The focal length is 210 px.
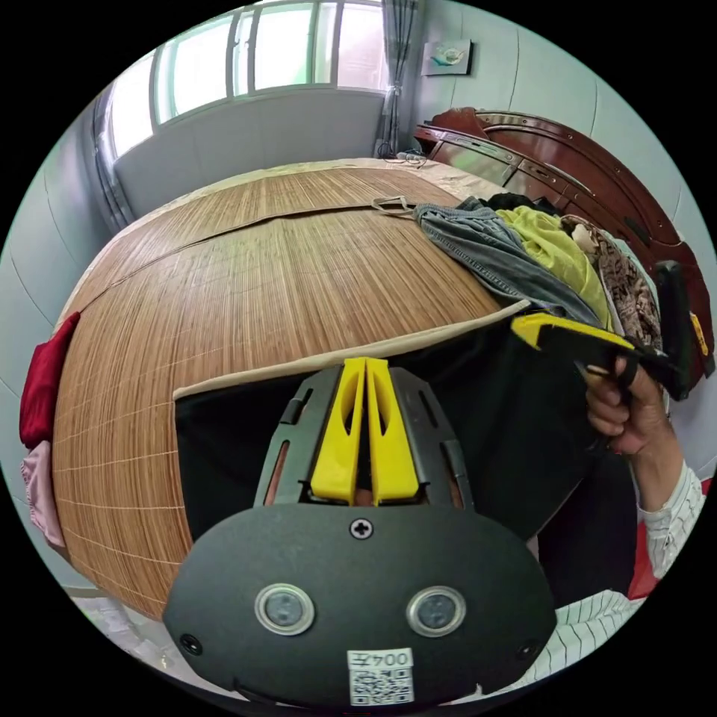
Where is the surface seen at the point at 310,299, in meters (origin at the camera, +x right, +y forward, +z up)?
(-0.091, 0.372, 0.121)

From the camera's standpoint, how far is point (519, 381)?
268 millimetres

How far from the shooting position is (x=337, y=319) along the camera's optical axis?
0.354 metres

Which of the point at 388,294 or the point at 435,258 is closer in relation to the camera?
the point at 388,294

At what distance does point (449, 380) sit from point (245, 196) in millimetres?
1095

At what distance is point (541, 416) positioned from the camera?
0.791 ft

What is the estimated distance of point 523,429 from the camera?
0.239 meters

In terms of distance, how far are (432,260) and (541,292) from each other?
0.877 ft

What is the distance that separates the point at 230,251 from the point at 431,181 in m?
1.229

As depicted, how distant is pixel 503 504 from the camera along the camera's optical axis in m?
0.202

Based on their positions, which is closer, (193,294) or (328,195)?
(193,294)

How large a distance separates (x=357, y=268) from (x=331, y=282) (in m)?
0.073

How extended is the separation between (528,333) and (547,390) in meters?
0.098

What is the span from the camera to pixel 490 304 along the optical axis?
0.406 meters

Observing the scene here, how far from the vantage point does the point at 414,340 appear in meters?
0.266

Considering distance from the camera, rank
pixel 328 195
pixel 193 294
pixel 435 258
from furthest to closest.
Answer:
1. pixel 328 195
2. pixel 435 258
3. pixel 193 294

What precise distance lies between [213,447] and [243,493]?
6.6cm

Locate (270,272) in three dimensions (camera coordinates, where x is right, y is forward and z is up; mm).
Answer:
(-192, 406, 199)

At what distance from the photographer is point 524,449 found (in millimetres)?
227

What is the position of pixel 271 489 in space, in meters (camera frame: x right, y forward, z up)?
(-0.030, 0.060, -0.042)

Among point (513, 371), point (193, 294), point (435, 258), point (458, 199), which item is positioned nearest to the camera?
point (513, 371)

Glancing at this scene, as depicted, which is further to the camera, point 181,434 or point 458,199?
point 458,199

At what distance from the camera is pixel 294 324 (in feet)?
1.122
